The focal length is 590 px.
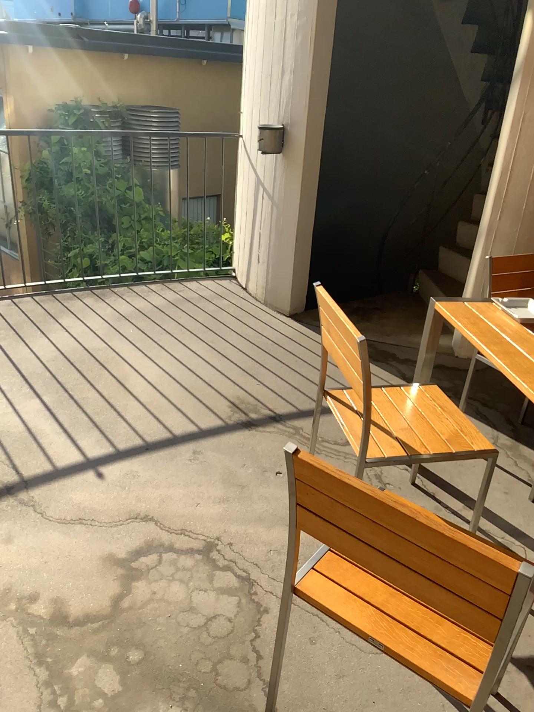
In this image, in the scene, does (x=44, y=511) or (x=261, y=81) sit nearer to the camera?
(x=44, y=511)

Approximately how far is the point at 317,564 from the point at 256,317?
2.52 meters

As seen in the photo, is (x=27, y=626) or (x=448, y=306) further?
(x=448, y=306)

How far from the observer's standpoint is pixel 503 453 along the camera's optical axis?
8.86 ft

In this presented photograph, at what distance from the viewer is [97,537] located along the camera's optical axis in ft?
6.59

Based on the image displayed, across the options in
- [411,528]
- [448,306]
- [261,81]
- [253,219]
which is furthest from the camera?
[253,219]

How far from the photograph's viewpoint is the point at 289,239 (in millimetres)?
3742

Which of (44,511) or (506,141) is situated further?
(506,141)

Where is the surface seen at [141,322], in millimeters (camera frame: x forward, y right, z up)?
(3639, -773, 192)

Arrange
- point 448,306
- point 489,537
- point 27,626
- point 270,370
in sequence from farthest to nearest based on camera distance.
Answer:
point 270,370
point 448,306
point 489,537
point 27,626

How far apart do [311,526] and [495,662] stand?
15.8 inches

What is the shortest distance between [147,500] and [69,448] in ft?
1.57

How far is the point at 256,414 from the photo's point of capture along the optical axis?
9.22ft

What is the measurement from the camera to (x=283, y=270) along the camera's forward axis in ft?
12.6

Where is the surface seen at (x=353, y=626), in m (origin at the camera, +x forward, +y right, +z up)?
(1.26, 0.18, -0.58)

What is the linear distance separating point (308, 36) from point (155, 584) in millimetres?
2919

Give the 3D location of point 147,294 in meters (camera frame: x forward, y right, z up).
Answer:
(4.09, -0.83, 0.41)

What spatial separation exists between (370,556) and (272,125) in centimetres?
311

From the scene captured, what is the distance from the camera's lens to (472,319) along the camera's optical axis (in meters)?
2.09

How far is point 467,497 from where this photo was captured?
2.35 m

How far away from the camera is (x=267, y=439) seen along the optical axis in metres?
2.63

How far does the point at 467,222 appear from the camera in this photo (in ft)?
14.7

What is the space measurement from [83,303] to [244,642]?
2733 millimetres
